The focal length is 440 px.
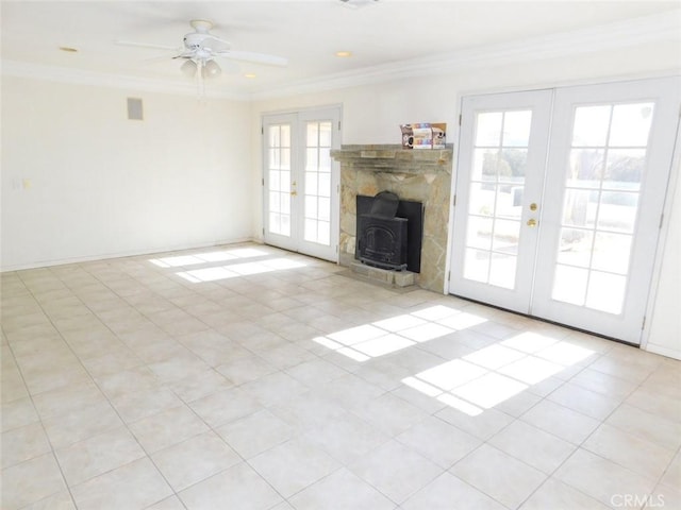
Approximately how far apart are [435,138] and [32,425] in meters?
3.98

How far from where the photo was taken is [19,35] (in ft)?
13.0

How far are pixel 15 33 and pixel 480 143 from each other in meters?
4.31

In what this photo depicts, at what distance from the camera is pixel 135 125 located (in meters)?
6.08

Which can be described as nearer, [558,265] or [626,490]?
[626,490]

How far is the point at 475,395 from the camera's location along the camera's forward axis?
2.80 metres

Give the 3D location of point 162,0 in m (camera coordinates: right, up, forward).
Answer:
(-1.20, 1.71, 2.98)

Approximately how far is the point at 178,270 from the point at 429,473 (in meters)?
4.43

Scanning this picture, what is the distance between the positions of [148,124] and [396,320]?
4538 mm

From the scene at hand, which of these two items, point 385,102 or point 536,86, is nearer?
point 536,86

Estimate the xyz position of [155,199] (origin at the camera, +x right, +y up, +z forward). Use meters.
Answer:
(-2.68, 0.81, 6.43)

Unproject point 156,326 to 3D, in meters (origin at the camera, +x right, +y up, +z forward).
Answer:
(-1.58, -0.62, 3.82)

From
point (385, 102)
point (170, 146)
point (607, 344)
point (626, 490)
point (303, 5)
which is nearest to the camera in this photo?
point (626, 490)

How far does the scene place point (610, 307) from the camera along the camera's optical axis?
3.67 metres

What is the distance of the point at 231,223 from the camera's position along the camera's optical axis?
7.34m

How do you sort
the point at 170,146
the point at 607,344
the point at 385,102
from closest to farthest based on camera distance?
the point at 607,344 < the point at 385,102 < the point at 170,146

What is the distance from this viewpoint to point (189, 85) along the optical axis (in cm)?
635

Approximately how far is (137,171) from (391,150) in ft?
12.0

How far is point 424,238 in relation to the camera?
16.1 feet

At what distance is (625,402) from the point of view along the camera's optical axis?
9.04 feet

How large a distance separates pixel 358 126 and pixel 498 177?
1.97m

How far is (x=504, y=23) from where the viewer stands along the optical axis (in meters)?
3.36
